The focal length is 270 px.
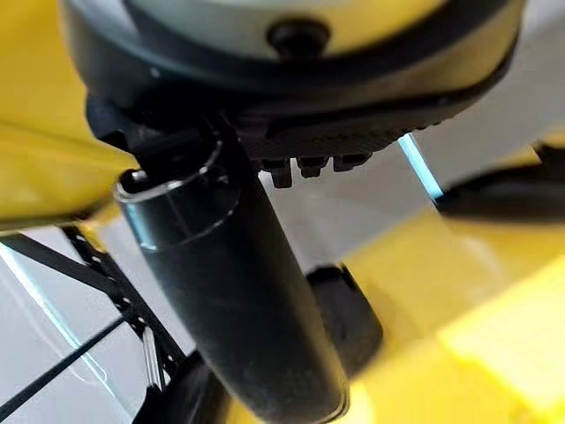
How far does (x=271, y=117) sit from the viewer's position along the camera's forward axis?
0.06 meters

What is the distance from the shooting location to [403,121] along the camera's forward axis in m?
0.06

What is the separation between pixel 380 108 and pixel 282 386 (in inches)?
2.93

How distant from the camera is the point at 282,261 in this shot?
0.07 m

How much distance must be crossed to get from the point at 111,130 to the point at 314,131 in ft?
0.15

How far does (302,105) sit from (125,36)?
0.03 meters

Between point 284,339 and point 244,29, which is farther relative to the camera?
point 284,339

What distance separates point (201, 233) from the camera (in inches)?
2.09

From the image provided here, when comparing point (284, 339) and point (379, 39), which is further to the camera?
point (284, 339)

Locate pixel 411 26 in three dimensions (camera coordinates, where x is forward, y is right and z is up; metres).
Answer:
(0.044, 0.021, 0.032)

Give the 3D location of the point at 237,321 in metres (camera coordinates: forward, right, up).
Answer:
(0.061, -0.011, -0.023)

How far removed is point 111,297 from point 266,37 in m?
0.72

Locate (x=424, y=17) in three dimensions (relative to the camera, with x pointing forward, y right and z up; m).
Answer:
(0.042, 0.022, 0.032)

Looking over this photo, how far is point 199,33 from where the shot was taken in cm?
4.4

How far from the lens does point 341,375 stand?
0.09 meters

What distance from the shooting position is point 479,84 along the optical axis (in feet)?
0.19

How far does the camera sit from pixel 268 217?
0.06 m

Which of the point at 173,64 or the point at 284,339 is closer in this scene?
the point at 173,64

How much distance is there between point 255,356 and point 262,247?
0.093ft

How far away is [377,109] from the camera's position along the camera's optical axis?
0.06m
